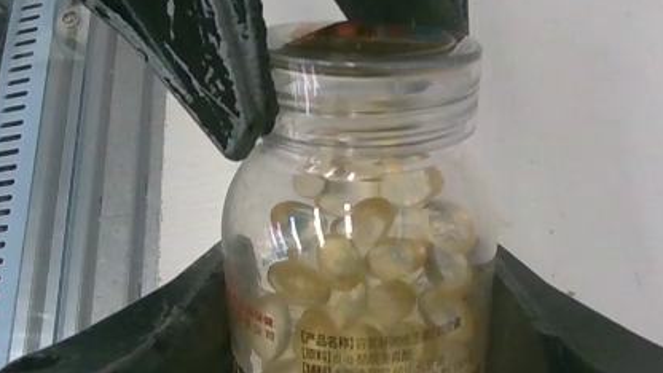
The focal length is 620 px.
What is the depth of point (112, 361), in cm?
7.5
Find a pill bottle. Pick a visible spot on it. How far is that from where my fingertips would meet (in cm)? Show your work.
Where the fingertips would meet: at (361, 248), depth ≈ 14.9 cm
Pill bottle: at (359, 233), depth ≈ 9.7 cm
Ahead = object depth − fingertip depth = 9.7 − 14.9 = -5.2 cm
Right of the fingertips ≈ 0.0 cm
Down from the fingertips ≈ -0.8 cm
Straight-line distance = √(ahead² + right² + down²) = √((-5.2)² + 0.0² + (-0.8)²) = 5.3 cm
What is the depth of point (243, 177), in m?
0.108
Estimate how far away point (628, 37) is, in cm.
38.8
